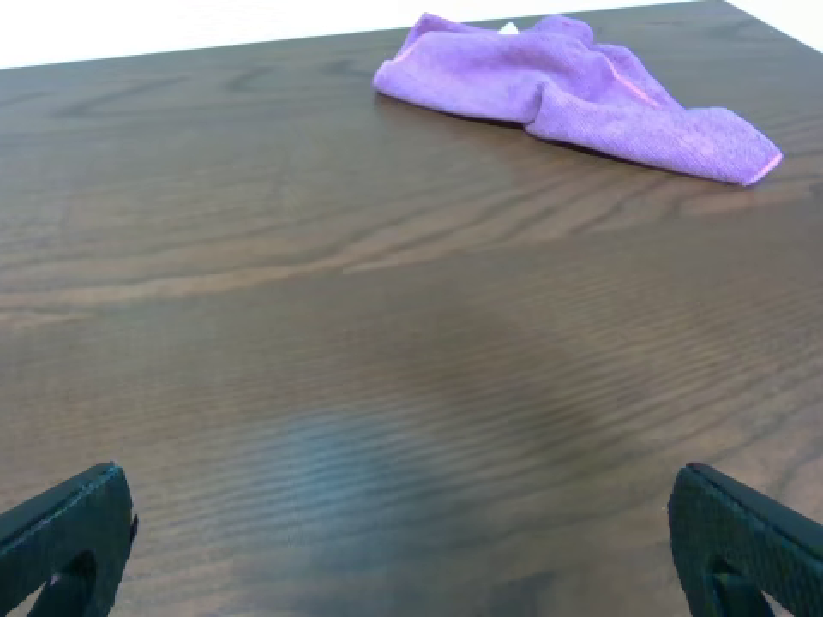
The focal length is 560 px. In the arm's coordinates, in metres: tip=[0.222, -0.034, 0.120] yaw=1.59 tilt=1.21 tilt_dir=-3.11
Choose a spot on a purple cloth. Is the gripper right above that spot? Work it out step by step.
Purple cloth: pixel (463, 60)
Where the gripper would land: below the picture
Error right in the picture ≈ 0.051 m
Error up in the picture ≈ 0.410 m
Picture right, in the arm's axes = (cos(yaw), sin(yaw)) = (cos(1.59), sin(1.59)) = (-0.019, 1.000)
Picture up, in the arm's axes = (-sin(yaw), cos(yaw)) = (-1.000, -0.019)
Move = error right × picture right + error up × picture up = 0.051 × (-0.019, 1.000) + 0.410 × (-1.000, -0.019) = (-0.411, 0.043) m
New position = tip + move = (0.222, -0.034) + (-0.411, 0.043) = (-0.189, 0.009) m
Length of the move = √((-0.411)² + 0.043²) = 0.413 m
Lined up (within 0.02 m)? 0.413 ≥ 0.02, so no
